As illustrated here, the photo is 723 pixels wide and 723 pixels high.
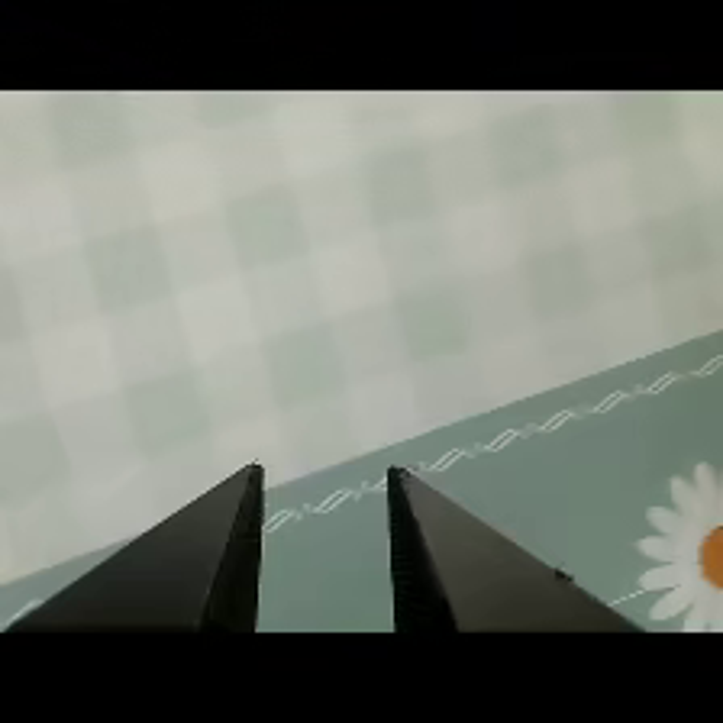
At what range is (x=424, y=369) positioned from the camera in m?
0.450

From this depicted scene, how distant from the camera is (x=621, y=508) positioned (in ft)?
1.547

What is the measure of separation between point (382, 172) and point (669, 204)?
17.9 centimetres

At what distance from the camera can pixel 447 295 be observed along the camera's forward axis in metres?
0.451

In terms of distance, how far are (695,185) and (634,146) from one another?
46 millimetres

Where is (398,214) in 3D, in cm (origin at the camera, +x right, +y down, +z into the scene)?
(3.5, -9.2, 44.5)

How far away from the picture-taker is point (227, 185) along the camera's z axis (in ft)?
1.407

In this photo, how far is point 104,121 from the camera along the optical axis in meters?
0.420

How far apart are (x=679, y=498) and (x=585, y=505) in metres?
0.062

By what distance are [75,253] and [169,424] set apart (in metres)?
0.105

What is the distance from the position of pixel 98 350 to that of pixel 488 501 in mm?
239

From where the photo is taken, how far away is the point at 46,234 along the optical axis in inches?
16.37

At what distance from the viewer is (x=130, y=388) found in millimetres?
423

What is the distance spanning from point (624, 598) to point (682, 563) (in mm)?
44

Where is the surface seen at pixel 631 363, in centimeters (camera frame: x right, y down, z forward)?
(17.9, -0.7, 47.1)

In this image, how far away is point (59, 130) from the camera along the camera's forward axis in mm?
416

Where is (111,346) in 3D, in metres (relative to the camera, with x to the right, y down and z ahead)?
(-0.123, -0.015, 0.422)

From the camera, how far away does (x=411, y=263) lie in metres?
0.447
